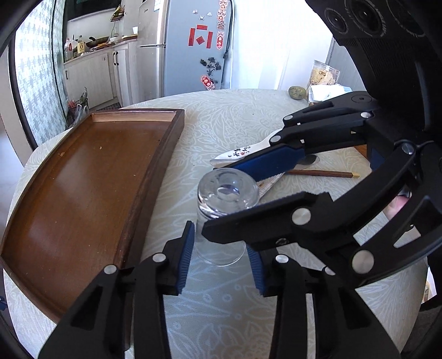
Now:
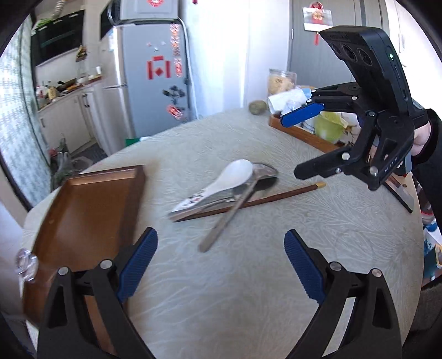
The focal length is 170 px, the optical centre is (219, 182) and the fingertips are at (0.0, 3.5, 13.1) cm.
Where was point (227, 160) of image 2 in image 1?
[270, 128]
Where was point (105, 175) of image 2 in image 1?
[137, 113]
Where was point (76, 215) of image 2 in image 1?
[95, 150]
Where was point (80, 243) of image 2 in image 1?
[94, 179]
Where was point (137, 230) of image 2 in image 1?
[169, 172]
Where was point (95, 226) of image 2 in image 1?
[117, 163]
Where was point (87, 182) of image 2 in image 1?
[113, 120]
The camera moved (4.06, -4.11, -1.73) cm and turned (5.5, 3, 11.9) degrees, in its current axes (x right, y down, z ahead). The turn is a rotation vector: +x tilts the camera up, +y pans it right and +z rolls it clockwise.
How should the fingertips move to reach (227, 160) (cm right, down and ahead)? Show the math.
Same point in image 1: (270, 128)
Lens distortion: too large to triangulate
Estimated depth: about 30.3 cm
Right of the camera: about 1.4 cm
Down from the camera: about -4.1 cm
From the fingertips = (right, down, depth) - fingertips = (1.4, -4.1, 30.3) - (0.0, 3.5, 13.1) = (1.4, -7.6, 17.2) cm
Between the fingers? no
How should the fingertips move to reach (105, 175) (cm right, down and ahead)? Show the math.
Same point in image 1: (137, 113)
Lens distortion: too large to triangulate
Estimated depth: about 23.9 cm
Right of the camera: about -19.2 cm
Down from the camera: about -1.2 cm
From the fingertips = (right, down, depth) - fingertips = (-19.2, -1.2, 23.9) - (0.0, 3.5, 13.1) = (-19.2, -4.7, 10.8) cm
Between the fingers? no
